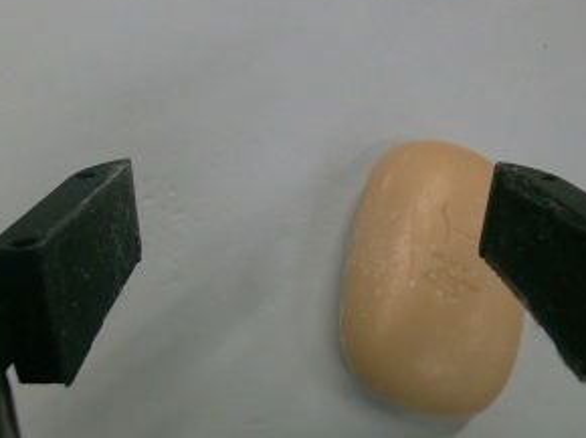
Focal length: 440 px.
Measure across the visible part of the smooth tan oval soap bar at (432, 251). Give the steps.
Physical size ≈ 8.7 cm
Edges: (432, 142), (432, 412)
Apparent size = 412 − 142 = 270 px
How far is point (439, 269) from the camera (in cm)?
13.2
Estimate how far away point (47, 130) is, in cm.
16.7
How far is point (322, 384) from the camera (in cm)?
14.3
